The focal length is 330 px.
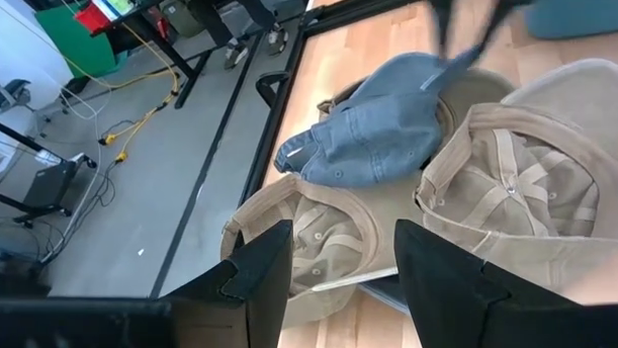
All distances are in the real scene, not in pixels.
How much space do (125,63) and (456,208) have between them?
5057 millimetres

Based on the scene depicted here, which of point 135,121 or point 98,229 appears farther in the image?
point 135,121

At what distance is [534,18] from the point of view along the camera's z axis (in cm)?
43.2

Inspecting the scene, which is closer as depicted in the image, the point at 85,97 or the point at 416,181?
the point at 416,181

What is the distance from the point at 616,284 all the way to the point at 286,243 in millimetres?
330

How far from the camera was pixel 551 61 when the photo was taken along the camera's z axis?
0.43 m

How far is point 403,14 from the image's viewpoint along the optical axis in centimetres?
64.3

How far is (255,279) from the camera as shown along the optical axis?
2.62 inches

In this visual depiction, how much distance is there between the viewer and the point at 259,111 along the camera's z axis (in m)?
2.33

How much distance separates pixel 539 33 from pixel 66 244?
3.07 m

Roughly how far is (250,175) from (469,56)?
367 millimetres

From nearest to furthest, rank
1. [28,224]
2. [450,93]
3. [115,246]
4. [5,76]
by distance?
[450,93] < [115,246] < [28,224] < [5,76]

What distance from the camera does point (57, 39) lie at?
4055 millimetres

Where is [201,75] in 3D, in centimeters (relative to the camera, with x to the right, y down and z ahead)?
(-101.4, -93.2, 311.2)

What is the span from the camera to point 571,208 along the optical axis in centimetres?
31.4

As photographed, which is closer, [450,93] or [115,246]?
[450,93]

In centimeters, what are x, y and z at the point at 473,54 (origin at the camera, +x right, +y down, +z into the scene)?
(15.9, -11.6, 31.3)

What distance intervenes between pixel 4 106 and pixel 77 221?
2573mm

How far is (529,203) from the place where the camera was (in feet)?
0.98

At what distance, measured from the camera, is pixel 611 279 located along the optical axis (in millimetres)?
273

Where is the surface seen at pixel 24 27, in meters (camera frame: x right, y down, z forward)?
(-3.336, -1.715, 3.873)

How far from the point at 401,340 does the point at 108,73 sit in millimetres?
5200

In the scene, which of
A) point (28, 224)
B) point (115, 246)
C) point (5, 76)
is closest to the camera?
point (115, 246)
